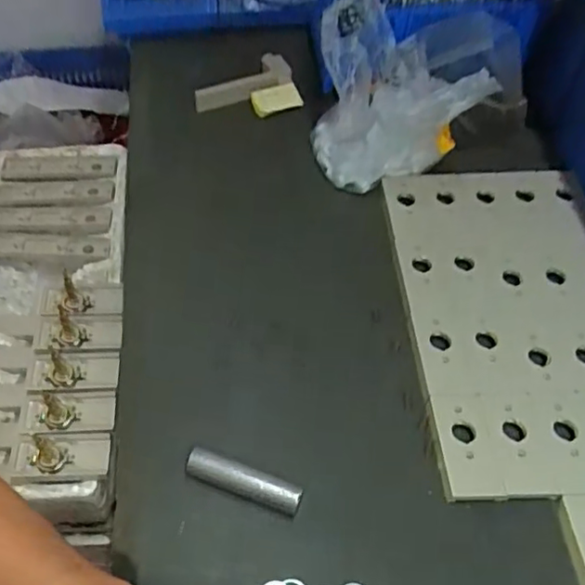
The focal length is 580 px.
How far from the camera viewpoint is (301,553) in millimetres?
428

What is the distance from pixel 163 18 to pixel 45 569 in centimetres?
74.1

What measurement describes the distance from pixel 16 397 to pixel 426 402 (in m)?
0.424

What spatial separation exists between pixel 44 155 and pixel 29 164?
23 mm

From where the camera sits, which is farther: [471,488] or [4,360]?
[4,360]

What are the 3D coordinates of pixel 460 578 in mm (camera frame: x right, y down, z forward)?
(125, 216, 428)

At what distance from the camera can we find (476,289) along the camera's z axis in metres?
0.605

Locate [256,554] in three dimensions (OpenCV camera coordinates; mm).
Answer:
(-27, 202, 422)

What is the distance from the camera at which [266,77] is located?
0.788m

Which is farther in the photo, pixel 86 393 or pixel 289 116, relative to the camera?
pixel 289 116

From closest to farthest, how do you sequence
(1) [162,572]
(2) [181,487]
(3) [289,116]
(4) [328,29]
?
1. (1) [162,572]
2. (2) [181,487]
3. (4) [328,29]
4. (3) [289,116]

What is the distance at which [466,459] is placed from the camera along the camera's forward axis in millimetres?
485

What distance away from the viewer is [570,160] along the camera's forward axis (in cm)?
73.7

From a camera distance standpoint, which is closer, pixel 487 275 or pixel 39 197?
pixel 487 275

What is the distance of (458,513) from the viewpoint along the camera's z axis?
46.4 cm

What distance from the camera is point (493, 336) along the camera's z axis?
57.1 centimetres

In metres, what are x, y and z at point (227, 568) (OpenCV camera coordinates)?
(-0.049, 0.210, 0.412)

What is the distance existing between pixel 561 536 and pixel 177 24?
2.518 ft

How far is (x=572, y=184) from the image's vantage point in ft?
2.363

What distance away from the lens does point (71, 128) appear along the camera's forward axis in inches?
45.95

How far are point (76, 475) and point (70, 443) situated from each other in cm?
3.4

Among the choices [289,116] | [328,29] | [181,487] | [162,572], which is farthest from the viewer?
[289,116]

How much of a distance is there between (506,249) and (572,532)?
0.958ft
